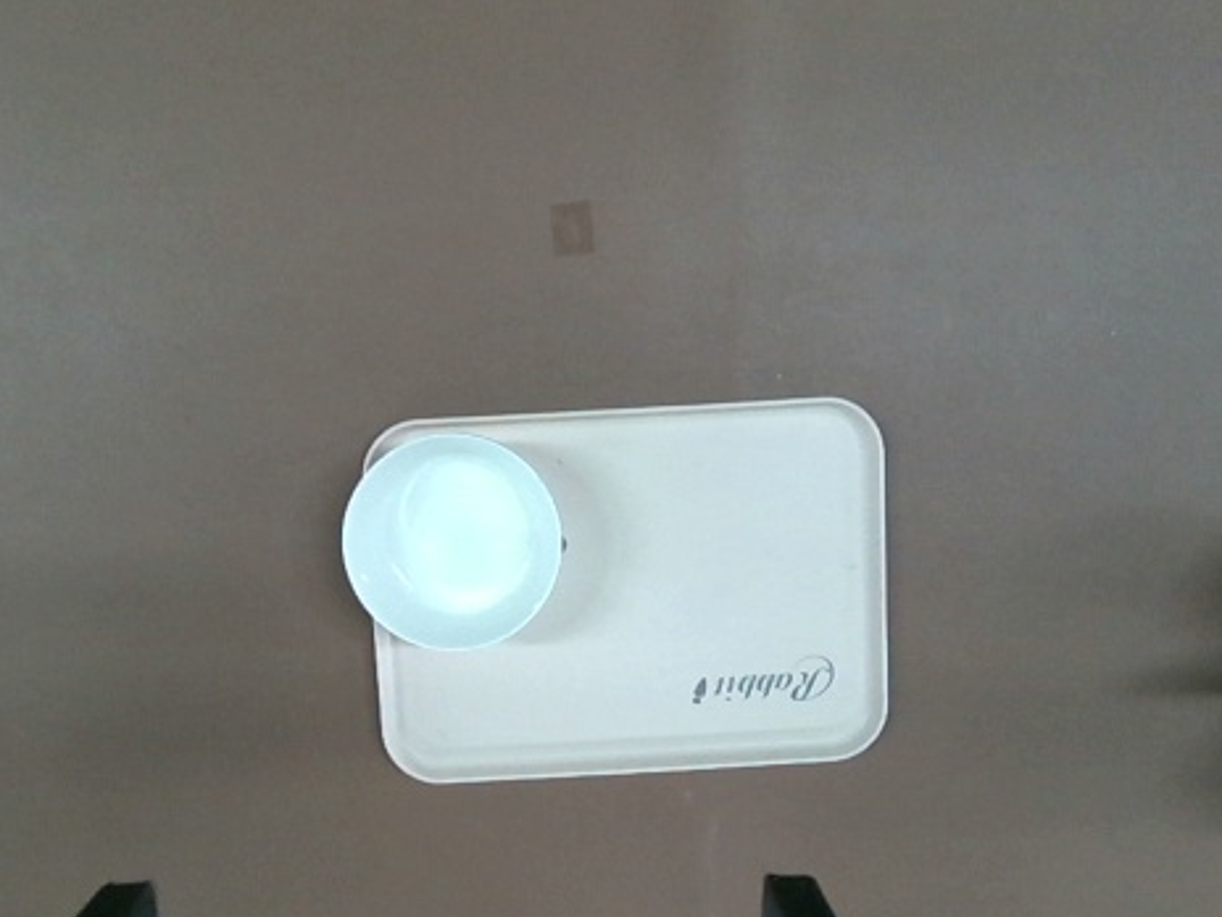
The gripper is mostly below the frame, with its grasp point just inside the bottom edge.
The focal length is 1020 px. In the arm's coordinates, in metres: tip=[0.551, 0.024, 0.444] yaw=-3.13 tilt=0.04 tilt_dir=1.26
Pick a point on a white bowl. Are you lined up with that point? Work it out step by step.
White bowl: at (454, 528)
Going straight down, the gripper lands at: (521, 527)
Error right in the image: about -0.039 m
Error up in the image: about -0.001 m
Image right, in the arm's axes = (cos(yaw), sin(yaw)) = (cos(-3.13), sin(-3.13)) = (-1.000, -0.012)
Image up, in the arm's axes = (-sin(yaw), cos(yaw)) = (0.012, -1.000)
Move = error right * image right + error up * image up = -0.039 * (-1.000, -0.012) + (-0.001) * (0.012, -1.000) = (0.039, 0.001) m
Goal = tip + move = (0.551, 0.024) + (0.039, 0.001) = (0.590, 0.025) m
Length of the move = sqrt(0.039^2 + 0.001^2) = 0.039 m
Lined up (within 0.02 m)? 0.039 >= 0.02, so no
